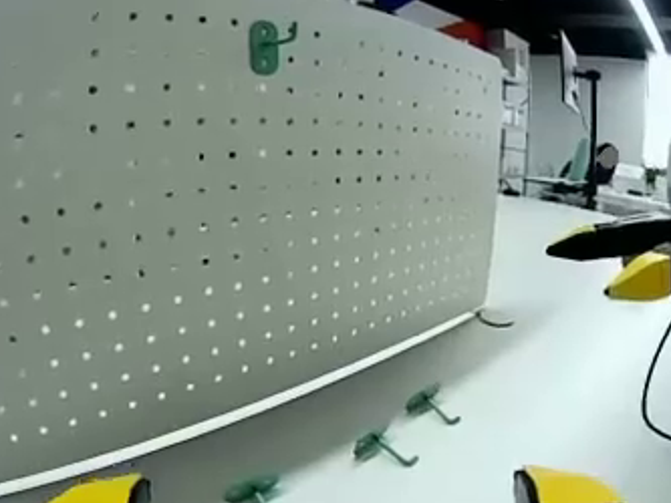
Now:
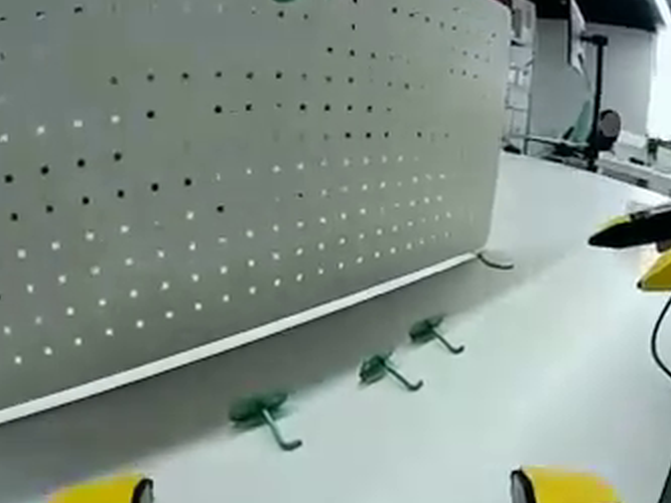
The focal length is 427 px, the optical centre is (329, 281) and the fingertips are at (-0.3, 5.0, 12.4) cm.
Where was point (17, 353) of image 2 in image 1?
[13, 431]
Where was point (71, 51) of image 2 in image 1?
[55, 107]
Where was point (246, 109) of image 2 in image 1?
[233, 184]
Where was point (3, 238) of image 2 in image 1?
out of view
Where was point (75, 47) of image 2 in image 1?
[59, 104]
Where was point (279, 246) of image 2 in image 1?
[272, 323]
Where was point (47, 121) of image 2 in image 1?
[28, 173]
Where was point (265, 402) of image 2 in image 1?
[257, 484]
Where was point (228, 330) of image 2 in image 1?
[223, 408]
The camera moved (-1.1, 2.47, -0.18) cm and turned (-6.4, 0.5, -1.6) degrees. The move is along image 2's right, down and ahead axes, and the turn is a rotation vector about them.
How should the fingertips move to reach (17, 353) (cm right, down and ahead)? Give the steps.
In image 1: (13, 431)
Lens distortion: too large to triangulate
Depth by eye: about 24.6 cm
Right of the camera: about -22.7 cm
Down from the camera: about 5.2 cm
From the fingertips = (right, down, depth) - fingertips = (-22.7, 5.2, 24.6) - (-0.3, 5.0, 12.4) = (-22.4, 0.2, 12.2) cm
Between the fingers? no
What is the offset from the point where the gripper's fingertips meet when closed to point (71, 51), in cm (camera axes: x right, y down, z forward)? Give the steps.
In image 1: (55, 107)
Lens distortion: too large to triangulate
Depth by eye: about 20.4 cm
Right of the camera: about -16.3 cm
Down from the camera: about -14.6 cm
From the fingertips = (right, down, depth) - fingertips = (-16.3, -14.6, 20.4) - (-0.3, 5.0, 12.4) = (-16.0, -19.6, 8.0) cm
Between the fingers? no
